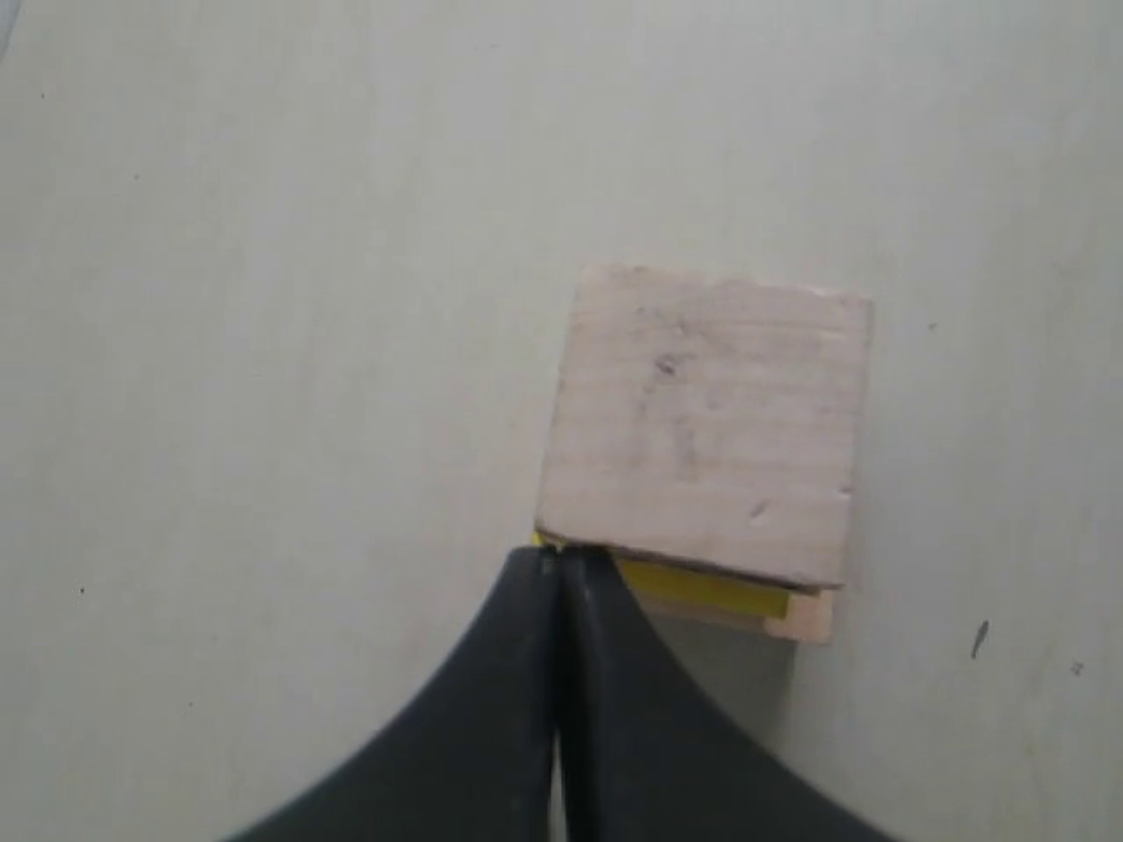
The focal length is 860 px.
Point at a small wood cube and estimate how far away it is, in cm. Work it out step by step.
Pixel: (704, 434)
Edges: (557, 406), (853, 444)
Size in the image = √((853 - 557)² + (444 - 406)²) = 298 px
Actual size ≈ 3.9 cm
Depth = focal length · actual size / size in the image = 860 · 3.9 / 298 = 11.3 cm
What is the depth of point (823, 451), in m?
0.113
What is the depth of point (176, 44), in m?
0.435
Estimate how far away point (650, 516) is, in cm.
11.4
